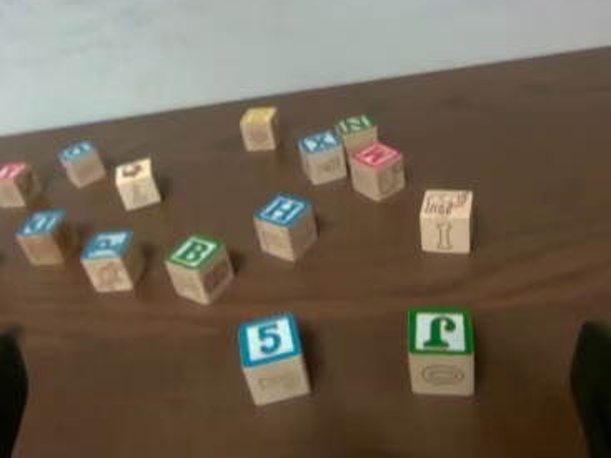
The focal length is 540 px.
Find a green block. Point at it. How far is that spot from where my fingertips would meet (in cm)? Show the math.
Where the fingertips would meet: pixel (286, 381), depth ≈ 9.5 cm
Green block: pixel (438, 325), depth ≈ 26.4 cm
Forward = object depth - fingertip depth = 26.4 - 9.5 = 16.9 cm
Right of the fingertips ≈ 7.4 cm
Down from the fingertips ≈ 3.5 cm
Straight-line distance = √(forward² + right² + down²) = √(16.9² + 7.4² + 3.5²) = 18.8 cm
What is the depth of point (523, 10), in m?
0.56
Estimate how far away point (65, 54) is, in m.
0.61
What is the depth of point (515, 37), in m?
0.58
